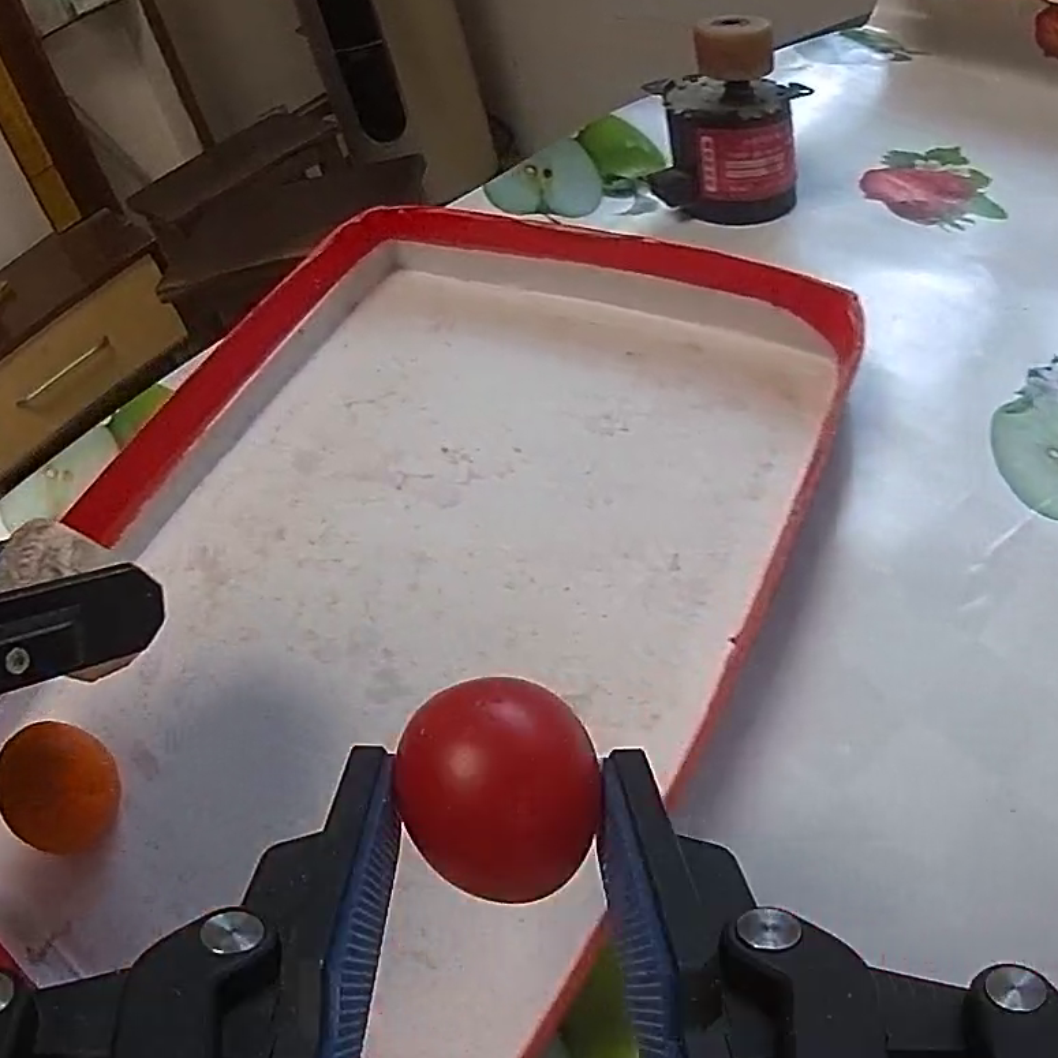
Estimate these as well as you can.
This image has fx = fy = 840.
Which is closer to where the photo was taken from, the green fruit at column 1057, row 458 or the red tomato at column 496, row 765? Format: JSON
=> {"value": "red tomato"}
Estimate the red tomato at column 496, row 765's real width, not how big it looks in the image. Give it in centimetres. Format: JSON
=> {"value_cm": 3}
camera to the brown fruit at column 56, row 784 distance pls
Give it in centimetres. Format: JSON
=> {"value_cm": 19}
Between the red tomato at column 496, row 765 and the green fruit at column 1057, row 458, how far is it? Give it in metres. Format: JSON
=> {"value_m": 0.22}
